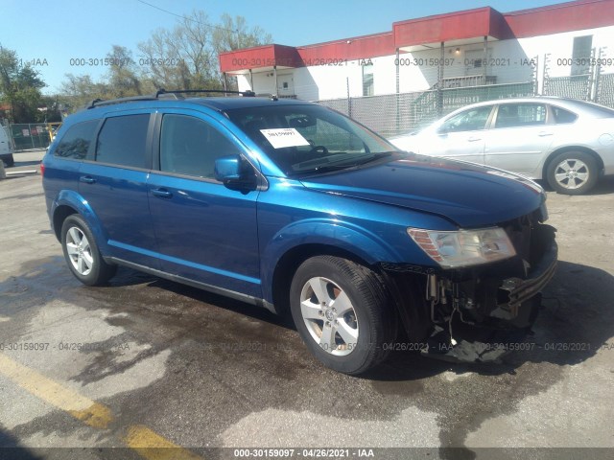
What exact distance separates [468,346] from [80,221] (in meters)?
3.88

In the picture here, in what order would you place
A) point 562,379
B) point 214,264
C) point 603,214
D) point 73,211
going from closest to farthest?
point 562,379 < point 214,264 < point 73,211 < point 603,214

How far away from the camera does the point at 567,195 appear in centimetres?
758

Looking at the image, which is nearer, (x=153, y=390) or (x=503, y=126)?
(x=153, y=390)

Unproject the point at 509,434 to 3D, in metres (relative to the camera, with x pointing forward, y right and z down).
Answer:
(2.49, 1.06, 1.07)

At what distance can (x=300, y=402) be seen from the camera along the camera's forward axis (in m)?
2.88

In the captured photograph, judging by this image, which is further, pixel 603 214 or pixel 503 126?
pixel 503 126

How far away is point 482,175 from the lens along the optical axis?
337 centimetres

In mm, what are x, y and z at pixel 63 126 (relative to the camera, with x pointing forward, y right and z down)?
(5223, -2663, -1129)

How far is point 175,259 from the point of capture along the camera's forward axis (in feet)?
13.0

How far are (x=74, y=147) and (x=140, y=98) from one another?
3.47ft

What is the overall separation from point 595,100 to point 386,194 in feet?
44.2

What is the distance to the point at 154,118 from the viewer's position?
161 inches

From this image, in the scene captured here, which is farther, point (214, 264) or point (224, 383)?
point (214, 264)

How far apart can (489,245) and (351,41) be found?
86.3 feet

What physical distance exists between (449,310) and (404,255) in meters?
0.45

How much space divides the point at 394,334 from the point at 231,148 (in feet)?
5.79

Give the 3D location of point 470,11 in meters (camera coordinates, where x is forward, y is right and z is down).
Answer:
(20.41, 7.00, -9.34)

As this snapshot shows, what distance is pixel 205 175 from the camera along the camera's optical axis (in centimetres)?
366

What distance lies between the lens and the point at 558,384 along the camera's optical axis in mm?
2879

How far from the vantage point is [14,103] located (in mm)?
46125

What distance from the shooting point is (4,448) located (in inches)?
103

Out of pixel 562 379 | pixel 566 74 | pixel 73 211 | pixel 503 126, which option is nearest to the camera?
pixel 562 379
